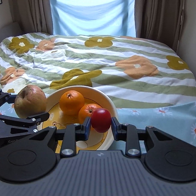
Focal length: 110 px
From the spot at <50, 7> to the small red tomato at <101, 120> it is 1624 mm.
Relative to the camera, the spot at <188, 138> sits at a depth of 205 mm.
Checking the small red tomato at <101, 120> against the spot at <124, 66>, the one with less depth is the small red tomato at <101, 120>.
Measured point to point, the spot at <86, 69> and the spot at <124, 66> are 242 mm apart.
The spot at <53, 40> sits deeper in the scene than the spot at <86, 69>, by 318 mm.
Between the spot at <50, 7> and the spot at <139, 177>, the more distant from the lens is the spot at <50, 7>.
